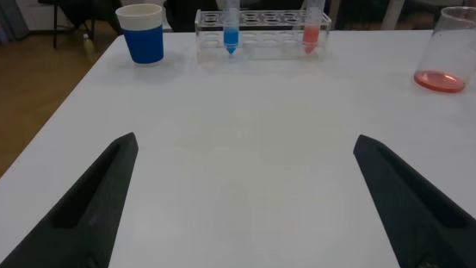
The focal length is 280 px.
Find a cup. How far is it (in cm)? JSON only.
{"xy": [139, 16], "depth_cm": 43.8}
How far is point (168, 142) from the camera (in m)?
0.347
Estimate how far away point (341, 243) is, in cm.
24.4
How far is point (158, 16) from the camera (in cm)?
46.0
